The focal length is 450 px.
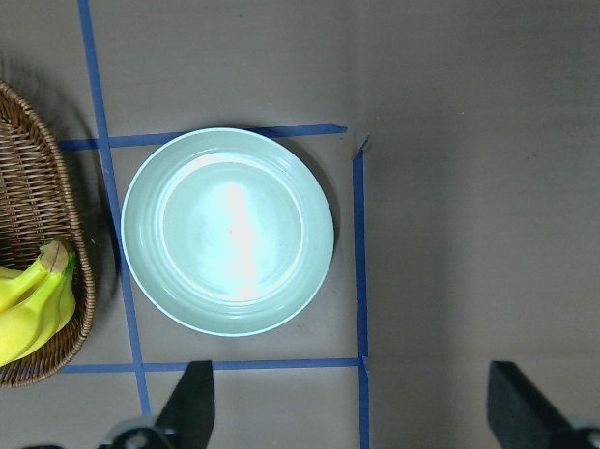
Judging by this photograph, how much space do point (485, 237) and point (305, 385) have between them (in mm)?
242

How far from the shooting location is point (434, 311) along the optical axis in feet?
1.488

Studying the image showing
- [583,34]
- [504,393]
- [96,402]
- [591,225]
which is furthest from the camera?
[96,402]

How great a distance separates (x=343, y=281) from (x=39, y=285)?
27.6 centimetres

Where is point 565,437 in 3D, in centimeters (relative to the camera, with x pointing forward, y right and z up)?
(10.5, 6.3, -5.1)

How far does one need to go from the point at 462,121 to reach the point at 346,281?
18.7 cm

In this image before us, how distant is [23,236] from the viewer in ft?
1.491

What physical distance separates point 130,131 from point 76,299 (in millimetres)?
173

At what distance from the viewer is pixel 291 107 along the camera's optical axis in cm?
41.3

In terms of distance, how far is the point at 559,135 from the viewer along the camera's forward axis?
40.4 cm

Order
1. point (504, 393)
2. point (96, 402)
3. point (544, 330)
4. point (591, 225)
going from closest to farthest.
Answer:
point (504, 393) < point (591, 225) < point (544, 330) < point (96, 402)

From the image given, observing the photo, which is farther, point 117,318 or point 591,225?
point 117,318

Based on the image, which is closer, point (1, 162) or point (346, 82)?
point (346, 82)

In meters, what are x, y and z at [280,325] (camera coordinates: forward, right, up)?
(0.469, -0.020, -0.105)

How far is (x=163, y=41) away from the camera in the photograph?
40.6 cm

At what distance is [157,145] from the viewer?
43.0cm

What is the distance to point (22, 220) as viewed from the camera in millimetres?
449

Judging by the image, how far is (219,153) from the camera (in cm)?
41.8

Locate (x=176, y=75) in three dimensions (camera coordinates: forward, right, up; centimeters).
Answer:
(41.2, -11.2, 13.5)

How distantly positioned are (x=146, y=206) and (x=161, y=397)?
0.220 meters

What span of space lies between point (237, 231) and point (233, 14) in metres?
0.196

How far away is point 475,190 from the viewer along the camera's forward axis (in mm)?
421

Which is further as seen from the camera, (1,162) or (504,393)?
(1,162)
